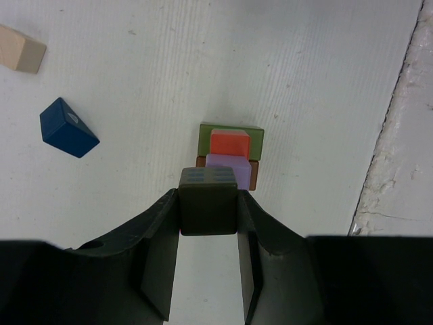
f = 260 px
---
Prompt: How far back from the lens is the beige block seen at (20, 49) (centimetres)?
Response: Roughly 22.0 cm.

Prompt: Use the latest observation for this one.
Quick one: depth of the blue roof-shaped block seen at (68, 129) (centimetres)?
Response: It's about 24.0 cm away.

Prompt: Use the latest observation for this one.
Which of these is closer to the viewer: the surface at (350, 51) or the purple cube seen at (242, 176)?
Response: I'd say the purple cube seen at (242, 176).

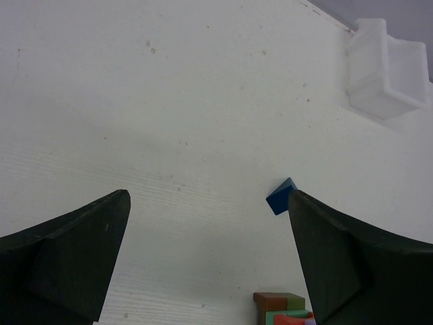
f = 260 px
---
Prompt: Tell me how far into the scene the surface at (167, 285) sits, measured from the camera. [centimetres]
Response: 29.2 cm, roughly.

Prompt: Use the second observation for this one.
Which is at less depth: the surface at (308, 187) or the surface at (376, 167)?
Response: The surface at (308, 187) sits closer.

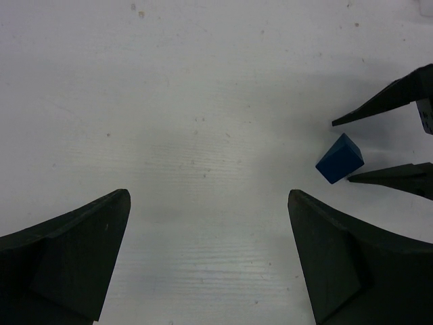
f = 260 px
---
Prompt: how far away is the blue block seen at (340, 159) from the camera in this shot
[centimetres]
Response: 28.1 cm from the camera.

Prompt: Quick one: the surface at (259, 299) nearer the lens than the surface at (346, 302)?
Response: No.

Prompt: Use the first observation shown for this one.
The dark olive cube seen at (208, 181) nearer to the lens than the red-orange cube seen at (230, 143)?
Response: Yes.

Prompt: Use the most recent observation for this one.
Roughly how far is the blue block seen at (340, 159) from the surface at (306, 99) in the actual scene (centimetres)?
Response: Roughly 7.9 cm in a straight line.

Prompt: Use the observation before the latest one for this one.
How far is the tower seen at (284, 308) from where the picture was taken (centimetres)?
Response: Its depth is about 31.4 cm.

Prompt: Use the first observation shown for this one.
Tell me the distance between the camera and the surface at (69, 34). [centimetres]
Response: The depth is 24.4 cm.

